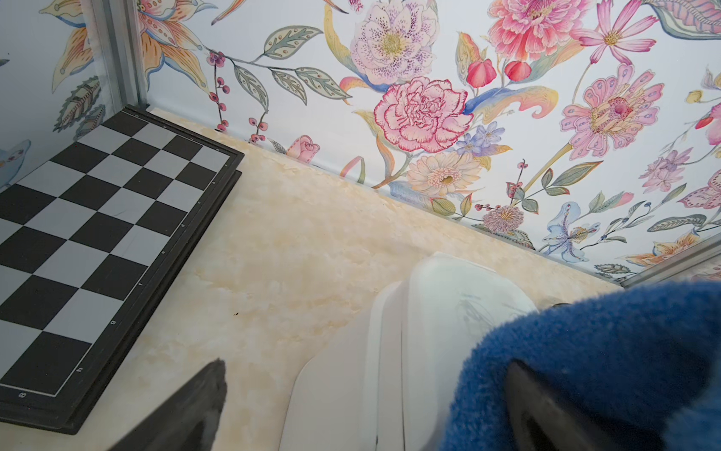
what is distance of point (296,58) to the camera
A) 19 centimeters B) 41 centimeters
B) 41 centimeters
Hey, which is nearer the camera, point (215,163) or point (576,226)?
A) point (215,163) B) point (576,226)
A) point (215,163)
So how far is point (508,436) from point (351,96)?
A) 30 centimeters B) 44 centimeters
B) 44 centimeters
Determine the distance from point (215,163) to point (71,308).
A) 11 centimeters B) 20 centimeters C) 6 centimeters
B) 20 centimeters
